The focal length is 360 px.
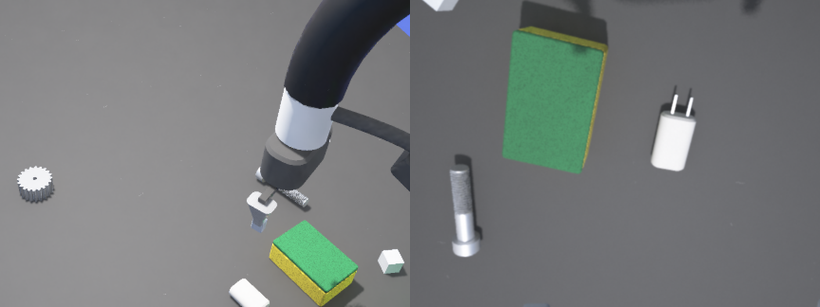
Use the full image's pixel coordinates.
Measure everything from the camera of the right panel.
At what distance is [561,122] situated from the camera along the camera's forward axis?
0.274 meters

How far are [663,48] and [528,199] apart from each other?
0.187m

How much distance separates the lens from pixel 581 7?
27.8 centimetres

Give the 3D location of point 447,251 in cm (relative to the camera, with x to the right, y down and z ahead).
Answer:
(-17.5, 10.3, 38.1)

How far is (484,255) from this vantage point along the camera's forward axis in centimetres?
37.9

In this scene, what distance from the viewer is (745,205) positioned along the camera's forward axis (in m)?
0.334

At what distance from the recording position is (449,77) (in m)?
0.307

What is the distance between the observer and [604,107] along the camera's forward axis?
30.7 centimetres

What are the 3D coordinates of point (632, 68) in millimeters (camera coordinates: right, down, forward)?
(14, -69, 293)

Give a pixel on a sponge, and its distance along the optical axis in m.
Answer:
(552, 98), 0.268 m

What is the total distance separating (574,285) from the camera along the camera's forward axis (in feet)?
1.272

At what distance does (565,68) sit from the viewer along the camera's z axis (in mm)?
258

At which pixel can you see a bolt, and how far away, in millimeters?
(463, 213), 338 millimeters

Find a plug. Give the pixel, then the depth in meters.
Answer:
(673, 138), 0.295 meters
